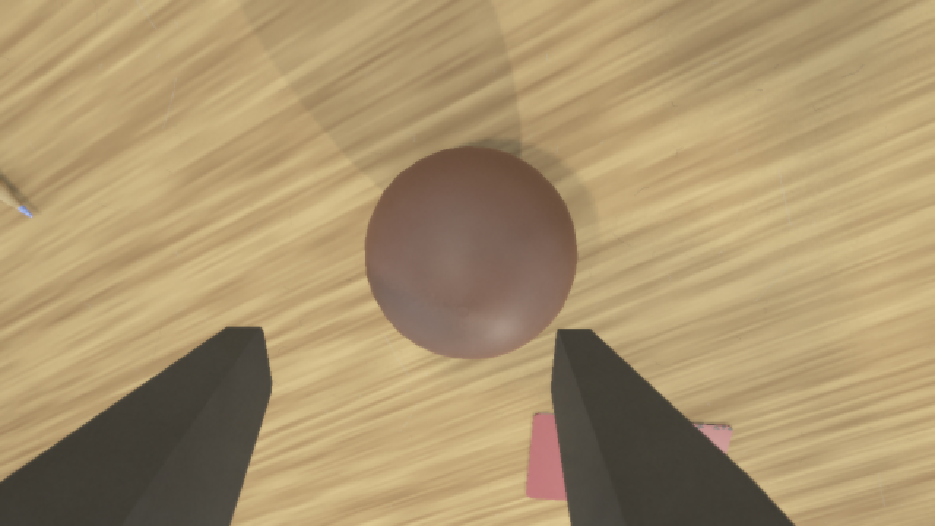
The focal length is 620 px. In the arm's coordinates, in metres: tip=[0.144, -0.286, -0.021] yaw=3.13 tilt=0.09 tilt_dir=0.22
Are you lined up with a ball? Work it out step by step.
Ball: pixel (471, 253)
Going straight down, the gripper lands at: (428, 286)
Gap right in the image ≈ 0.011 m
Gap up in the image ≈ 0.009 m
Image right, in the arm's axes = (cos(yaw), sin(yaw)) = (cos(3.13), sin(3.13)) = (-1.000, 0.012)
Image up, in the arm's axes = (-sin(yaw), cos(yaw)) = (-0.012, -1.000)
Move = gap right × image right + gap up × image up = 0.011 × (-1.000, 0.012) + 0.009 × (-0.012, -1.000) = (-0.011, -0.009) m
New position = tip + move = (0.144, -0.286) + (-0.011, -0.009) = (0.133, -0.295) m
Length of the move = √((-0.011)² + (-0.009)²) = 0.014 m
Lined up (within 0.02 m)? 0.014 < 0.02, so yes
